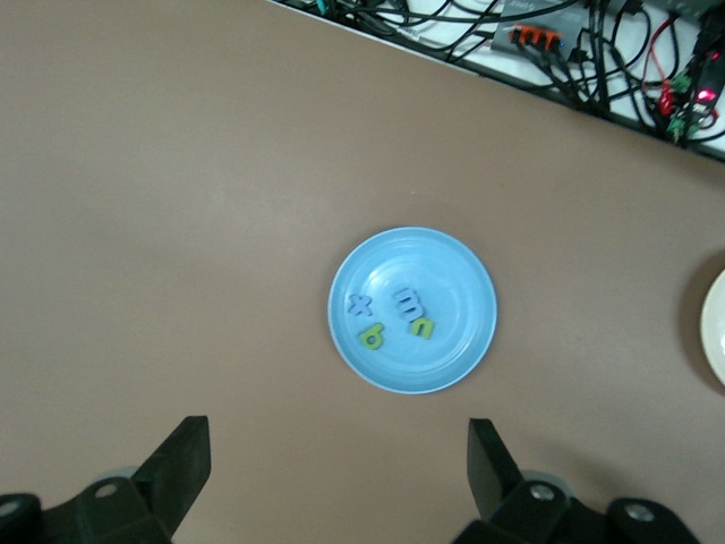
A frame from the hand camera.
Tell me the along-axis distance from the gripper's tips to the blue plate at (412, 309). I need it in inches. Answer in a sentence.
In the gripper's forward direction, the gap from the tips to the blue plate at (412, 309) measures 14.9 in.

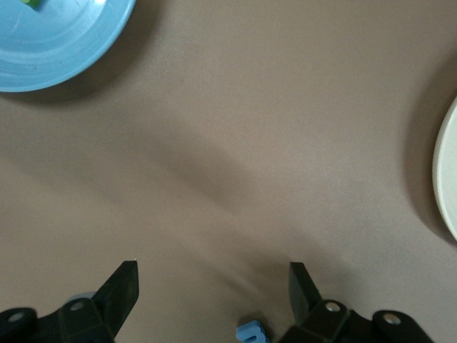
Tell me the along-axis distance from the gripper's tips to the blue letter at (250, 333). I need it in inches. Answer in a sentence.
In the gripper's forward direction, the gap from the tips to the blue letter at (250, 333) measures 3.0 in.

